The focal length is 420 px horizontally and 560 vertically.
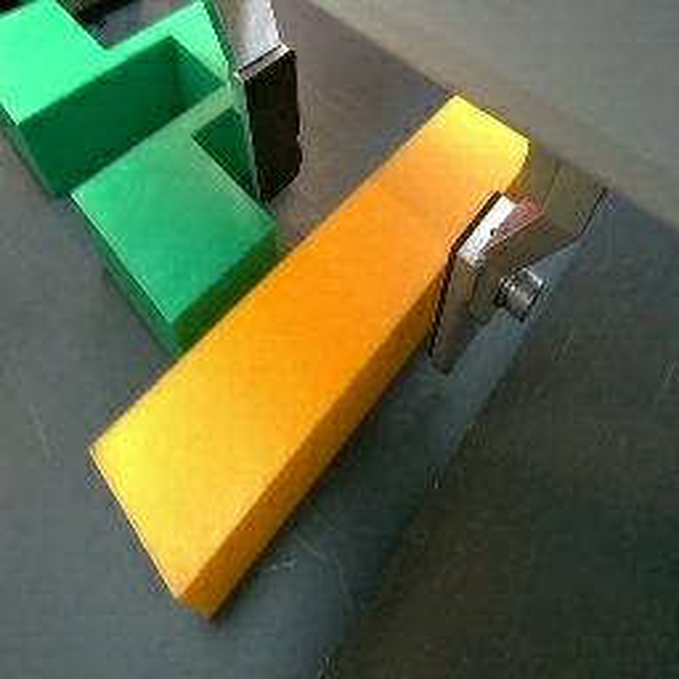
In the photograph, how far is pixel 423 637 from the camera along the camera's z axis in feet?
0.327

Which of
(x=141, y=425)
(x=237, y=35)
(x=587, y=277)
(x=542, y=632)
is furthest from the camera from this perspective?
(x=587, y=277)

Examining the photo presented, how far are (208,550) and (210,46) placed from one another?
0.551ft

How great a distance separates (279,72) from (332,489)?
0.353ft

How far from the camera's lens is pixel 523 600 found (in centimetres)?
9.2

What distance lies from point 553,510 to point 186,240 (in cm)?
12.5

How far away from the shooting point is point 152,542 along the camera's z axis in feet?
0.311

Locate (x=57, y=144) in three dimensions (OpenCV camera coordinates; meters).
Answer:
(-0.118, -0.063, 0.175)

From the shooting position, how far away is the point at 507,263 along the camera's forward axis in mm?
98

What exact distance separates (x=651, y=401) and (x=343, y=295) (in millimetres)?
85

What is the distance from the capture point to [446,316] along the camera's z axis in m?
0.120

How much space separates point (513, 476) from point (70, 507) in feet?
0.450

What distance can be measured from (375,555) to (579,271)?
0.116 m

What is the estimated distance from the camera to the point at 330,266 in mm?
130

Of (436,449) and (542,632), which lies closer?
(542,632)

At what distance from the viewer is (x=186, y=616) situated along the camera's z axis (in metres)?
0.122

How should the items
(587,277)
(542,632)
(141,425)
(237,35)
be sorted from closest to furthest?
(542,632)
(141,425)
(237,35)
(587,277)

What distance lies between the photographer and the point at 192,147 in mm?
160

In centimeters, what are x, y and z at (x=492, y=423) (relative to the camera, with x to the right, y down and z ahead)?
(5.3, 2.1, 13.6)

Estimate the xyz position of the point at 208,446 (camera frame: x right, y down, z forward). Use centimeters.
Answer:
(-3.1, 2.1, 10.5)

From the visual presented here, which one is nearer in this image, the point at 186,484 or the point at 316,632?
the point at 186,484

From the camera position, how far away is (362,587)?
0.127 meters

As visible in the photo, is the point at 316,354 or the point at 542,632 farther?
the point at 316,354
